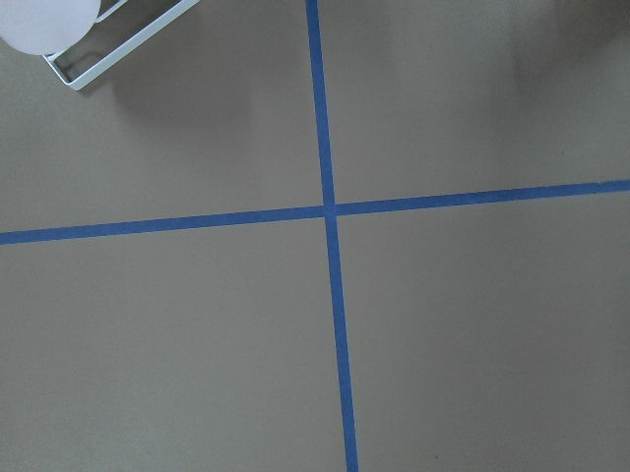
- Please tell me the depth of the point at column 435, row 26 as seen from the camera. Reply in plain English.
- Along the camera's viewing axis, the point at column 435, row 26 is 15.4 inches out.
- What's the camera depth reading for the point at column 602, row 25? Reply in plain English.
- The depth of the point at column 602, row 25 is 15.5 inches.
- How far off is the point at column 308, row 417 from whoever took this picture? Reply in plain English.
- The camera sees the point at column 308, row 417 at a depth of 15.3 inches.
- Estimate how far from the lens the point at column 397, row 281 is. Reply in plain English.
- The distance from the camera to the point at column 397, row 281 is 15.4 inches.
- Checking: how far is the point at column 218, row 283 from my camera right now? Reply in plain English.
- The z-distance from the camera to the point at column 218, row 283 is 15.3 inches.
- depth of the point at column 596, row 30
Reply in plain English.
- The point at column 596, row 30 appears at a camera distance of 15.5 inches.
